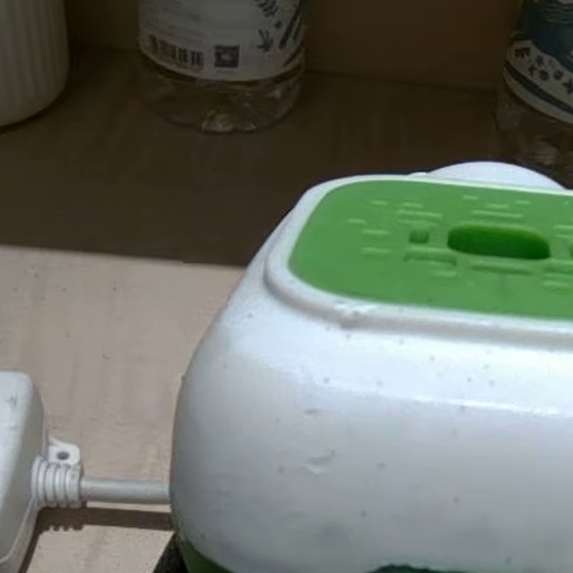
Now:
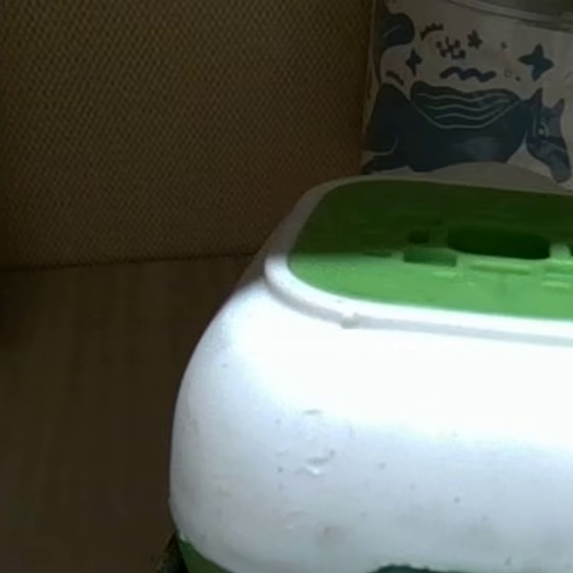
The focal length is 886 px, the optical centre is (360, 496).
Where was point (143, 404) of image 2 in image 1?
[368, 144]
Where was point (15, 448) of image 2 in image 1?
[304, 151]
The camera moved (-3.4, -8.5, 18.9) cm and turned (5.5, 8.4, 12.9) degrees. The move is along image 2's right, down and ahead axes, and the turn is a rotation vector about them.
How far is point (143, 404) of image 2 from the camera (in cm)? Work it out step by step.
Same point in image 1: (368, 144)
Lens distortion: small
Corrected for the turn = (368, 144) rotated by (-5.5, -8.4, -12.9) degrees = (172, 255)
Shift in y = 255 - 404 = -149 px
Pixels from centre = 255 - 496 = -241 px
Depth = (focal length * move down - pixels from centre * move ahead) / shift = (886 * (-8.5) - (-241) * 18.9) / (-149) = (-7531 - (-4554.9)) / (-149) = -2976.1 / (-149) = 20.0 cm
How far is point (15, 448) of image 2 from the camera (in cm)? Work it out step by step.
Same point in image 1: (304, 151)
Lens distortion: small
Corrected for the turn = (304, 151) rotated by (-5.5, -8.4, -12.9) degrees = (110, 273)
Shift in y = 273 - 448 = -175 px
Pixels from centre = 273 - 496 = -223 px
Depth = (focal length * move down - pixels from centre * move ahead) / shift = (886 * (-8.5) - (-223) * 18.9) / (-175) = (-7531 - (-4214.7)) / (-175) = -3316.3 / (-175) = 19.0 cm
